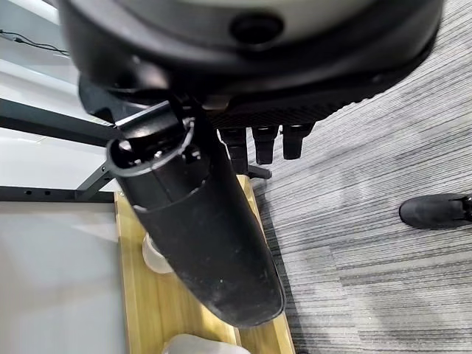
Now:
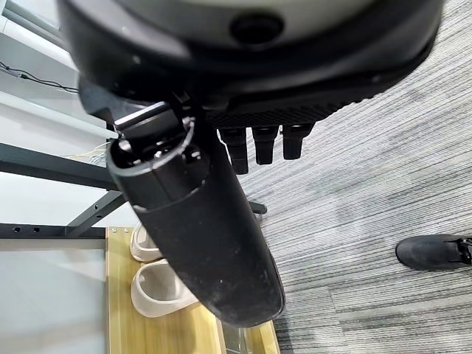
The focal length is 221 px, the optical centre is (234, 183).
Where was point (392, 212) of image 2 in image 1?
[399, 173]
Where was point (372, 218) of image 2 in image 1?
[377, 179]
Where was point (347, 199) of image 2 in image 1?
[354, 161]
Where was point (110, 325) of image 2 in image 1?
[124, 279]
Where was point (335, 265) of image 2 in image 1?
[338, 226]
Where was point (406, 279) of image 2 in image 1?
[408, 238]
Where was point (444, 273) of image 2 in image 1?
[446, 231]
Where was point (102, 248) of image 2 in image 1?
[112, 211]
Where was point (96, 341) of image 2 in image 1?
[112, 295]
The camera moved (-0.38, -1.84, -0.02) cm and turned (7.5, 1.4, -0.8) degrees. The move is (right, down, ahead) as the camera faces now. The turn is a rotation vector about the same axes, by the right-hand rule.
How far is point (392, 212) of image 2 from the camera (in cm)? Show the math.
Match in image 1: (399, 173)
Lens distortion: small
Without the rotation = (399, 173) rotated by (-7.5, -1.4, 0.8) degrees = (391, 204)
Parallax in y = 204 - 212 = -8 px, too small to triangulate
Depth by eye ~ 51.5 cm
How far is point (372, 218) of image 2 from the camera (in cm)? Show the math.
Match in image 1: (377, 179)
Lens distortion: small
Without the rotation = (377, 179) rotated by (-7.5, -1.4, 0.8) degrees = (370, 210)
Parallax in y = 210 - 218 = -8 px, too small to triangulate
Depth by eye ~ 53.8 cm
